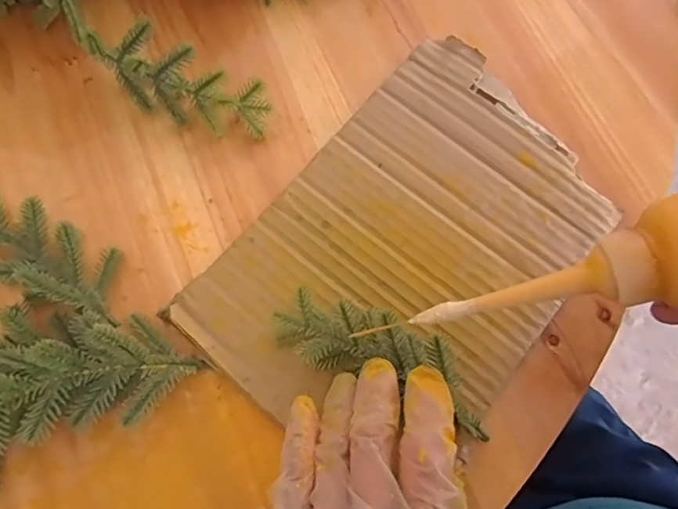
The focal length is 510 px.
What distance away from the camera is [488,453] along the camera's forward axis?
0.871 ft

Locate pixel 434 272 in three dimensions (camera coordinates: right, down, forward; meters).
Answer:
(0.055, 0.011, 0.292)

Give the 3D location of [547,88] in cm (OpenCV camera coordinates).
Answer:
(14.2, -11.3, 34.4)

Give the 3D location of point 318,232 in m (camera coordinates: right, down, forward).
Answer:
(-0.012, -0.013, 0.299)

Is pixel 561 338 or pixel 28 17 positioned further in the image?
pixel 28 17

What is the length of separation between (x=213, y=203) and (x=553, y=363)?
22.0cm

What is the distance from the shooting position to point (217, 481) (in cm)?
25.9

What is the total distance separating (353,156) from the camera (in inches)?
12.40

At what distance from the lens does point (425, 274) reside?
0.958 ft

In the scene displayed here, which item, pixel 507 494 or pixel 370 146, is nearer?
pixel 507 494

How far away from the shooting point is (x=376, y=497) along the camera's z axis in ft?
0.624

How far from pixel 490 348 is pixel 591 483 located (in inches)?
9.35

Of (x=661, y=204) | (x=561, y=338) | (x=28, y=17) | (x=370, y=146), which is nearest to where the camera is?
(x=661, y=204)

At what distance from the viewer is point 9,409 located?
0.774 feet

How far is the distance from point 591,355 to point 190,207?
0.814 ft

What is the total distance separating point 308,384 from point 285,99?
188 millimetres

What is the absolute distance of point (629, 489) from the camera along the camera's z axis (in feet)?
1.363

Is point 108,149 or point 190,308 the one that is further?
point 108,149

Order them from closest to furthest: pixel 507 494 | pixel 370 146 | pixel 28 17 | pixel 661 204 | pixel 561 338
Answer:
pixel 661 204
pixel 507 494
pixel 561 338
pixel 370 146
pixel 28 17

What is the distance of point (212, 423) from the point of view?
0.881ft

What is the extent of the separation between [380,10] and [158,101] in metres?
0.170

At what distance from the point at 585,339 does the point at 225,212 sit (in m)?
0.221

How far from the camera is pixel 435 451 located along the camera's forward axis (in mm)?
197
